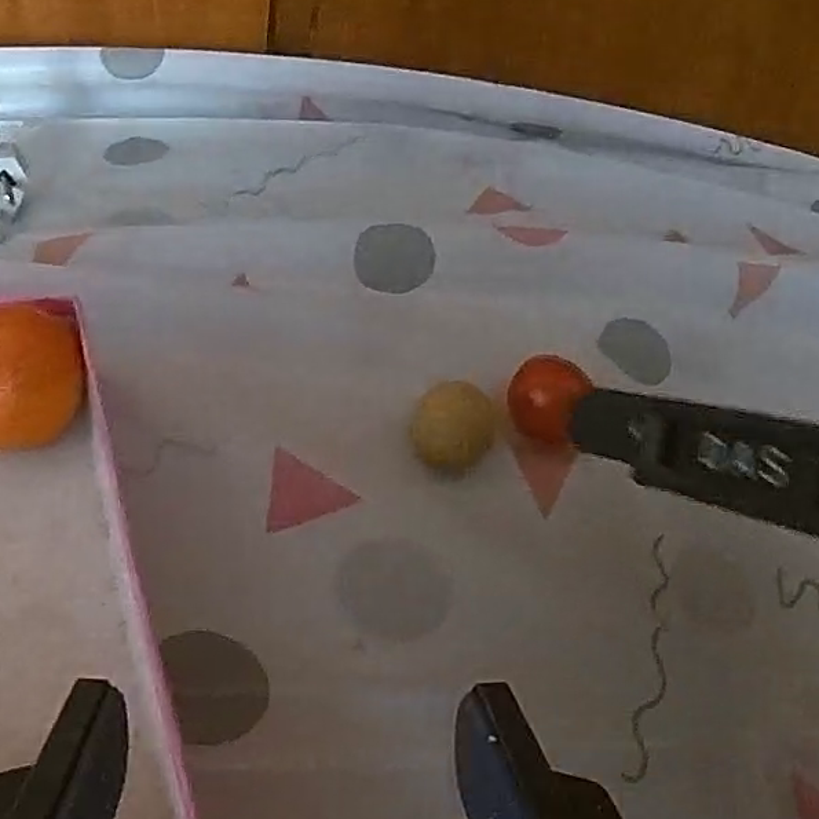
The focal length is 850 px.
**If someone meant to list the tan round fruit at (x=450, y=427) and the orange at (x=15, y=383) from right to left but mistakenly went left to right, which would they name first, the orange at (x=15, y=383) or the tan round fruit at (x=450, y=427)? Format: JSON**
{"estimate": "the orange"}

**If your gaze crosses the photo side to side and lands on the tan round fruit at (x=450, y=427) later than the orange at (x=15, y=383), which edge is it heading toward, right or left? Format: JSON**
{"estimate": "right"}

